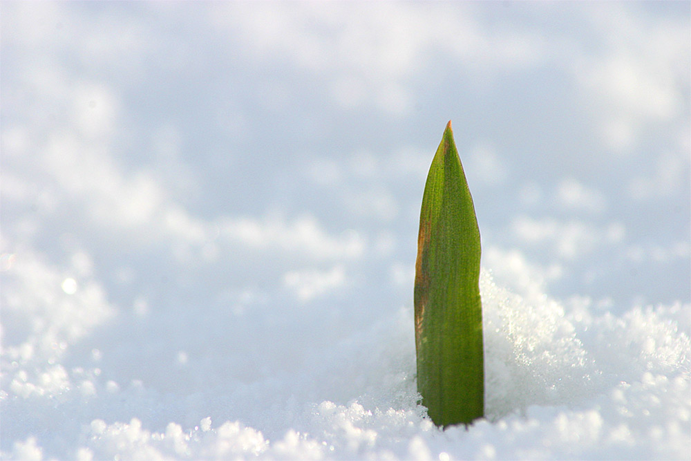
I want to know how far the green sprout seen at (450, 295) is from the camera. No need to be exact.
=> About 0.12 m from the camera.
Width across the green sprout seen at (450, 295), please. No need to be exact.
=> Just about 0.01 m.
